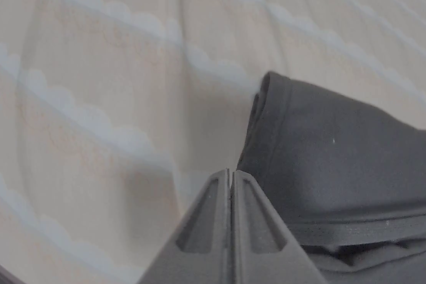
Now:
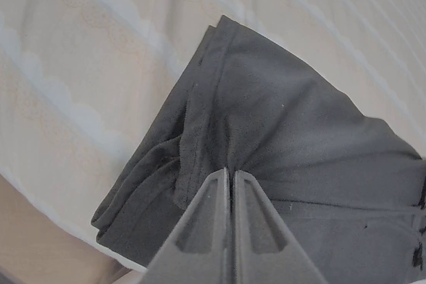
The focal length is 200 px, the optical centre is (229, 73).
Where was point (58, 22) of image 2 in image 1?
[62, 177]
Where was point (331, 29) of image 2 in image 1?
[375, 67]
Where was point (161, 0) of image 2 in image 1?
[174, 116]
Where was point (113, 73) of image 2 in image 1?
[148, 228]
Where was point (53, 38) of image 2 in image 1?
[64, 197]
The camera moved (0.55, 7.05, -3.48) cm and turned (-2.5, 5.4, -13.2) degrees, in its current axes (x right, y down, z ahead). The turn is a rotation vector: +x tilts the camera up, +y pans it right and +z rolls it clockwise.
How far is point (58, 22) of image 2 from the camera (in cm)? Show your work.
Same point in image 1: (62, 177)
Lens distortion: too large to triangulate
Estimated depth: about 11.6 cm
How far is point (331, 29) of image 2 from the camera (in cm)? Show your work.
Same point in image 1: (375, 67)
Lens distortion: too large to triangulate
Estimated depth: about 22.0 cm
